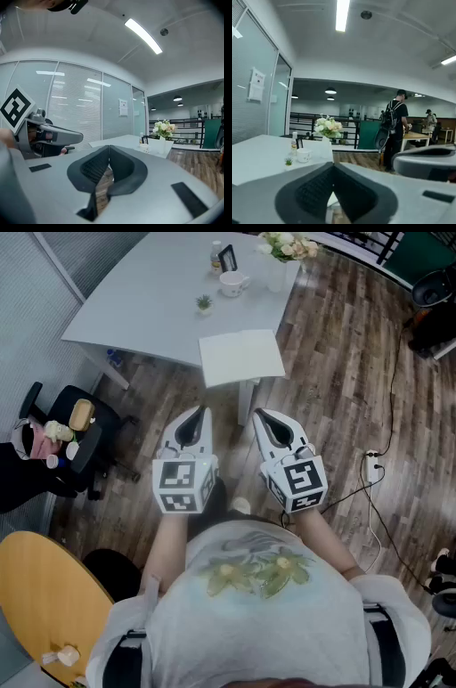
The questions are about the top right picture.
**Question:** What's the depth of the table seen at [253, 158] in this frame? (Unit: m)
**Answer:** 0.54

**Question:** Estimate how far from the lens the spot at [393, 151] is. (Unit: m)
**Answer:** 2.05

**Question:** How far off is the spot at [338, 152] from whoever took this picture? (Unit: m)
**Answer:** 2.72

**Question:** Give me the depth of the spot at [311, 98]. (Unit: m)
**Answer:** 4.37

